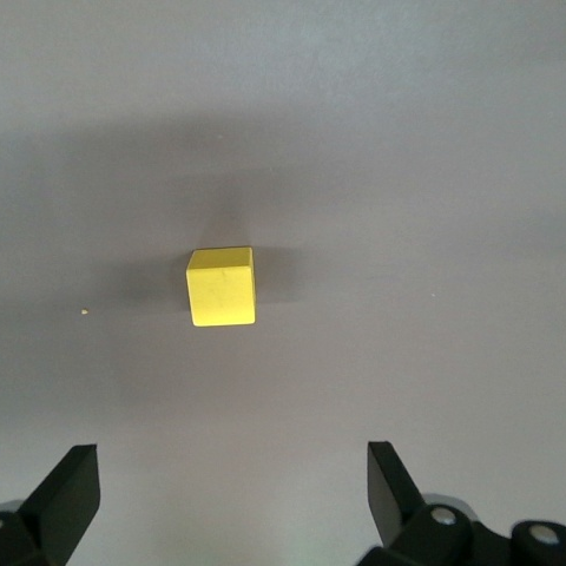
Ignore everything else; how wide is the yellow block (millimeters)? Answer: approximately 50 millimetres
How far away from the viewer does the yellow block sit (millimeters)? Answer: approximately 338 millimetres
